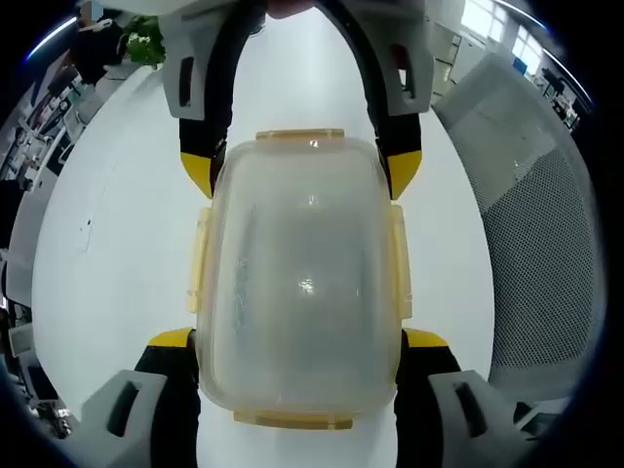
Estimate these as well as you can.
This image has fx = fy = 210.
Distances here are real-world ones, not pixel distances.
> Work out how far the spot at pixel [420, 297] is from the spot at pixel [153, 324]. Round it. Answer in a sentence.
The distance separating the spot at pixel [420, 297] and the spot at pixel [153, 324] is roughly 27 centimeters.
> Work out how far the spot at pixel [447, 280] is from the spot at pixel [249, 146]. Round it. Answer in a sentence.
The distance separating the spot at pixel [447, 280] and the spot at pixel [249, 146] is roughly 22 centimeters.
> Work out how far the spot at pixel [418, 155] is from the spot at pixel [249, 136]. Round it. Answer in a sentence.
The distance separating the spot at pixel [418, 155] and the spot at pixel [249, 136] is roughly 21 centimeters.
